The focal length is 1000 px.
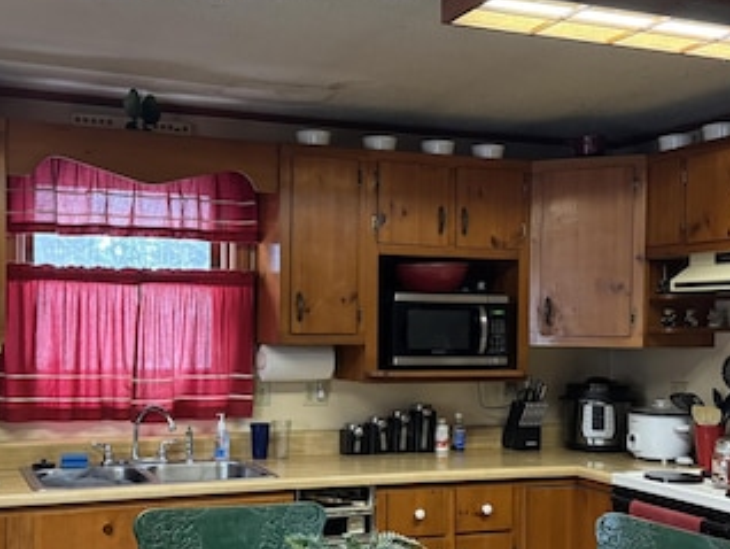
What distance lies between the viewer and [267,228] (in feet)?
13.9

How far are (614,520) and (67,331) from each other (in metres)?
2.37

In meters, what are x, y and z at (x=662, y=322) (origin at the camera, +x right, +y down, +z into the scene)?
(1.26, 0.21, 4.30)

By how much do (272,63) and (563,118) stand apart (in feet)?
5.05

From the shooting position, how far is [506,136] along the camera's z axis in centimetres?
487

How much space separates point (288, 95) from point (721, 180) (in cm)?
172

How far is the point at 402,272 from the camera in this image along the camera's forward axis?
4.40 meters

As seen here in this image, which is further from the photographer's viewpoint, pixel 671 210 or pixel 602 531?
pixel 671 210

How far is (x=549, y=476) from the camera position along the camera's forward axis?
409 centimetres

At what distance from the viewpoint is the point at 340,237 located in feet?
13.8

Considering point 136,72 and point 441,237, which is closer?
point 136,72

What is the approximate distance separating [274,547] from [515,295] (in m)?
2.30

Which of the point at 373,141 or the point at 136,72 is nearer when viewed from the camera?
the point at 136,72

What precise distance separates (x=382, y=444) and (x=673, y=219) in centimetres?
156

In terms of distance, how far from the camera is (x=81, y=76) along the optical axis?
147 inches

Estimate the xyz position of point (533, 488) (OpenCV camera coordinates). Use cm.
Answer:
(69, 87, 407)

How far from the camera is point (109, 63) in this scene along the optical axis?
3.53 metres

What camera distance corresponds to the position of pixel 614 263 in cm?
432

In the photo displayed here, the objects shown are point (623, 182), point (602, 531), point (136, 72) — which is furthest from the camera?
point (623, 182)

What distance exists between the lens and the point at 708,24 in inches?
112

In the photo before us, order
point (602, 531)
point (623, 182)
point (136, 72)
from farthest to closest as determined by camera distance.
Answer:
point (623, 182) > point (136, 72) > point (602, 531)

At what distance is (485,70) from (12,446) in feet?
7.58

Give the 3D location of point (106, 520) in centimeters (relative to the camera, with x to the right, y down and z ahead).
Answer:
(-89, 84, 336)
